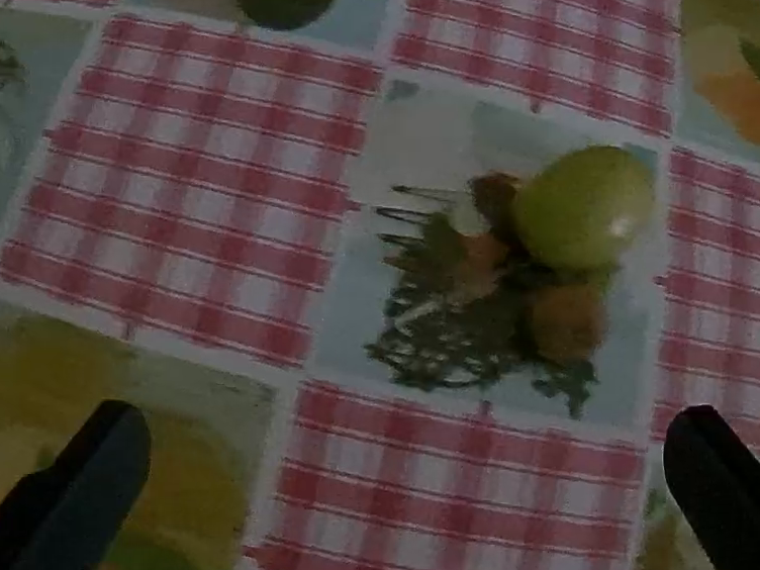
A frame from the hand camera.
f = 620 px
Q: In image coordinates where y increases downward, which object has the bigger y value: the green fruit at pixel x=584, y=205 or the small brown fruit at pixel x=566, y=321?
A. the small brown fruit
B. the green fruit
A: A
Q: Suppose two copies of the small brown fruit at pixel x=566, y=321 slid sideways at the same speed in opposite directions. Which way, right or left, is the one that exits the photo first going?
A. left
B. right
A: B
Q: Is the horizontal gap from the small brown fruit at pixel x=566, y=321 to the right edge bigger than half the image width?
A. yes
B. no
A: B
